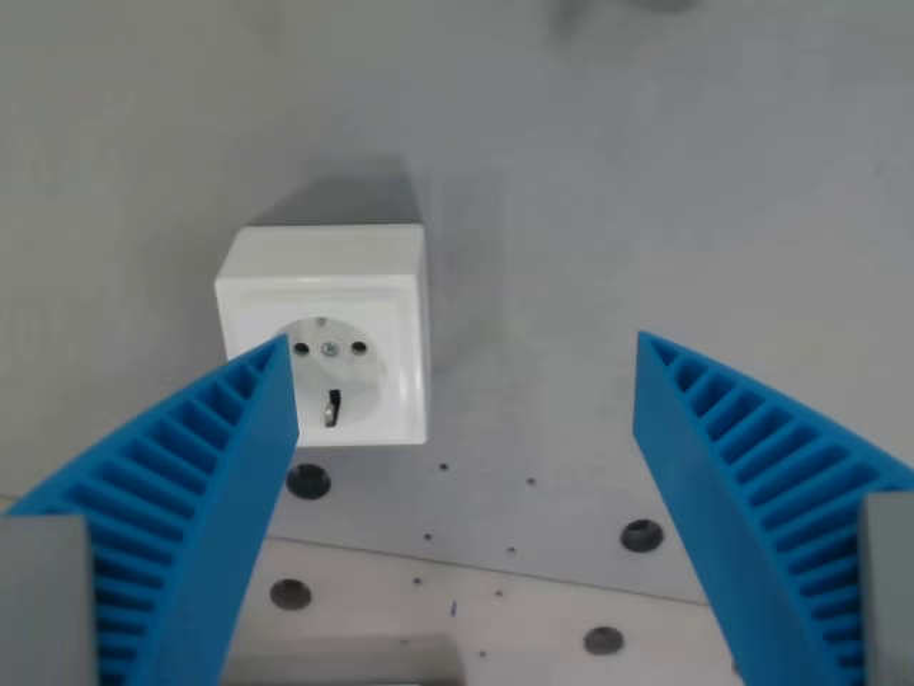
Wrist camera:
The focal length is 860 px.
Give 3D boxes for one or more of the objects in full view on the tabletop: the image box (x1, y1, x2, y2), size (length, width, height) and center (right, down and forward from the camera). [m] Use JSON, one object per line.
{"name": "white power socket", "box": [216, 224, 430, 446], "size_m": [0.064, 0.062, 0.048], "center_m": [-0.040, -0.004, 0.293]}

